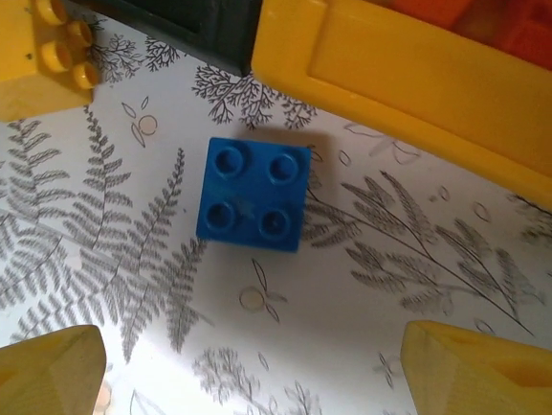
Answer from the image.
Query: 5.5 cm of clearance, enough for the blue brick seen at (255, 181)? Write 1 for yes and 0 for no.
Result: 1
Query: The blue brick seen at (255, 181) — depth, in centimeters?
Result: ~11.2 cm
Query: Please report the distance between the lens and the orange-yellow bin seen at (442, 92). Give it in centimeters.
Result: ~8.7 cm
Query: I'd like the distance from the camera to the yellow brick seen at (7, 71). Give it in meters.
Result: ~0.112 m
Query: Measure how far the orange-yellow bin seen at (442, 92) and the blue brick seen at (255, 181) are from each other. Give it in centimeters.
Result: ~5.4 cm
